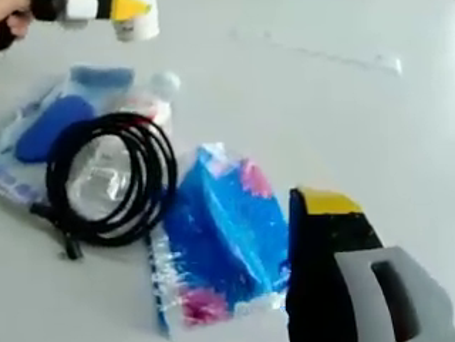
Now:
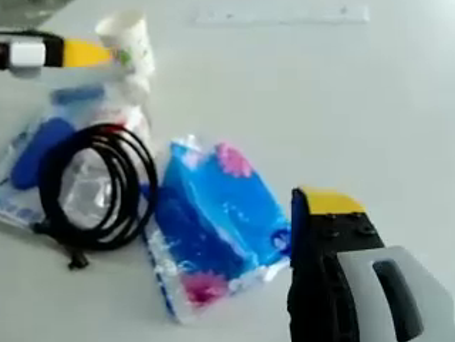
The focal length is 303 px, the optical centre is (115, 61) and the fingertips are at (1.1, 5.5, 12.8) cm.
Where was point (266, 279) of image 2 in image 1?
[273, 307]
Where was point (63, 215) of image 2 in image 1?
[66, 201]
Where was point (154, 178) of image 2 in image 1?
[173, 181]
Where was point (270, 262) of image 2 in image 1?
[279, 289]
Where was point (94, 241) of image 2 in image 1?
[94, 234]
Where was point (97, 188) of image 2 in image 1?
[109, 179]
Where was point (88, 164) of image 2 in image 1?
[103, 151]
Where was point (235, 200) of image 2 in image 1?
[252, 220]
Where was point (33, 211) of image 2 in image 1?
[32, 188]
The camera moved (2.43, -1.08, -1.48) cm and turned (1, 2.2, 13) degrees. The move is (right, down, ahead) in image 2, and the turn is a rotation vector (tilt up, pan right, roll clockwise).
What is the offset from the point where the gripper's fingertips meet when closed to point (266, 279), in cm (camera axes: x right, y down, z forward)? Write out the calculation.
Match in image 1: (273, 307)
Lens distortion: too large to triangulate
Depth by eye ≈ 12.7 cm
Right of the camera ≈ 8.9 cm
Down from the camera ≈ 12.9 cm
From the fingertips = (right, down, depth) - fingertips = (8.9, 12.9, 12.7) - (1.1, 5.5, 12.8) = (7.8, 7.4, -0.1) cm
If I closed now, would that point be between the fingertips? no
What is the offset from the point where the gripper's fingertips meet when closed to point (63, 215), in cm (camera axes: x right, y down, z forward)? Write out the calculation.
Match in image 1: (66, 201)
Lens distortion: too large to triangulate
Depth by eye ≈ 23.3 cm
Right of the camera ≈ -4.5 cm
Down from the camera ≈ 13.3 cm
From the fingertips = (right, down, depth) - fingertips = (-4.5, 13.3, 23.3) - (1.1, 5.5, 12.8) = (-5.6, 7.8, 10.5) cm
If I closed now, would that point be between the fingertips? no
